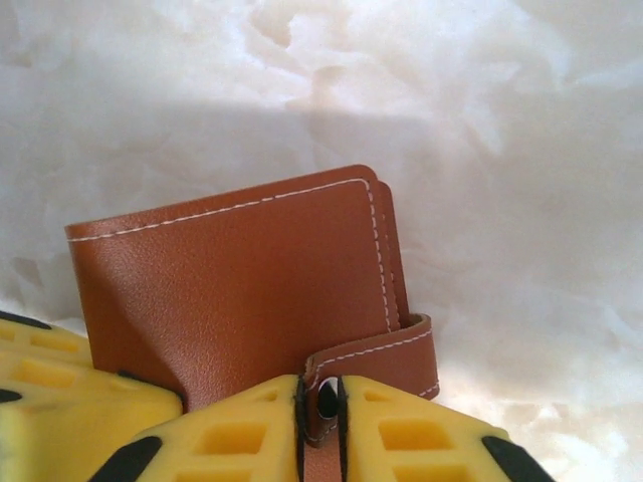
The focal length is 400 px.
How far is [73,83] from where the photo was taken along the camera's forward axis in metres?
0.127

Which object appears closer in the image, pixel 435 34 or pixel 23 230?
pixel 435 34

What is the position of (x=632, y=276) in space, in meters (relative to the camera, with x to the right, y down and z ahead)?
(0.088, 0.009, 0.111)

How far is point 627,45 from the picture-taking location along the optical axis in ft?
0.344

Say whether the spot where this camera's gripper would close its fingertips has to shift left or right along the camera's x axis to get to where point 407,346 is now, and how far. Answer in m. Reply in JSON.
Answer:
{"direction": "right", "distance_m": 0.022}

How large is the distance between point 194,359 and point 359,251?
5.1 cm

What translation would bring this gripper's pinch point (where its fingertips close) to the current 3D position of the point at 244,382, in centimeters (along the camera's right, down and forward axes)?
(-2.1, 0.1, 1.0)

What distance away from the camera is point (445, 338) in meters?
0.119

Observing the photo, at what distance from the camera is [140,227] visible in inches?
3.81

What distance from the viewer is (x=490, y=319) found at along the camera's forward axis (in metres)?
0.117

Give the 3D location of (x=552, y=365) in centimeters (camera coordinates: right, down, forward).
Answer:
(6.8, 3.5, 11.6)

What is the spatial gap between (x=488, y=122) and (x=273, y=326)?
0.083 m

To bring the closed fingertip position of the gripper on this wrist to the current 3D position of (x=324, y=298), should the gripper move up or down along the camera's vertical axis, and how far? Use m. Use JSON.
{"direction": "up", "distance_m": 0.021}

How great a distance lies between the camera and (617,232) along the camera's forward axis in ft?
0.361

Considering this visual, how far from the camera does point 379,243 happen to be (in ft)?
0.344

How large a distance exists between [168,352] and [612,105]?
0.136 metres

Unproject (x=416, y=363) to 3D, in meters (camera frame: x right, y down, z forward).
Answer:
(0.025, 0.031, 0.105)

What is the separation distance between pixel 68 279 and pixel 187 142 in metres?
0.064

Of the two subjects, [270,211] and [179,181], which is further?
[179,181]

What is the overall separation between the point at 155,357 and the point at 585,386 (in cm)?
12.2

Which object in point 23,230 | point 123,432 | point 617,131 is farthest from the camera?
point 23,230

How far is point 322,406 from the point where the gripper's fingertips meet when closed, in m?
0.003

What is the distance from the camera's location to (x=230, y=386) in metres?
0.103

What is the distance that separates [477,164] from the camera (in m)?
0.113

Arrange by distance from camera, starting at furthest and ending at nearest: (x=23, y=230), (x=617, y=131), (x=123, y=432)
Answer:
(x=23, y=230)
(x=617, y=131)
(x=123, y=432)
